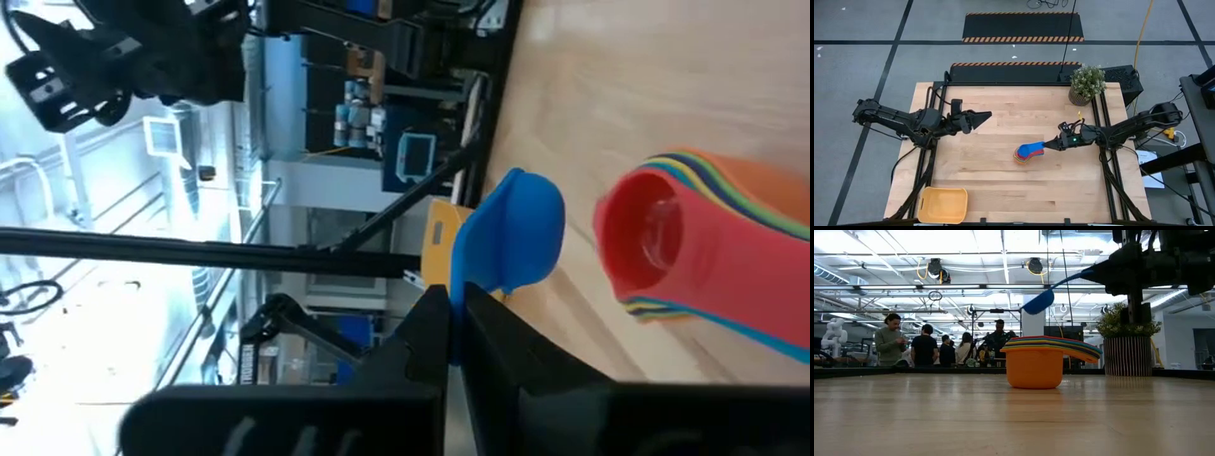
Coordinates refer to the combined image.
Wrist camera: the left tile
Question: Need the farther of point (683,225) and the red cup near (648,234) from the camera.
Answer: Farther: the red cup near (648,234)

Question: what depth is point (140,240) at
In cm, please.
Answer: Roughly 65.5 cm from the viewpoint.

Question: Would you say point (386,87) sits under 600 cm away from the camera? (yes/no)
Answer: yes

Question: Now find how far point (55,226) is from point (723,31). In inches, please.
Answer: Around 142.0 in, point to point.

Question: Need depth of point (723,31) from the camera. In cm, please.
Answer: Depth: 23.3 cm.

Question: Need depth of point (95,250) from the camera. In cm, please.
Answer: About 63.9 cm.

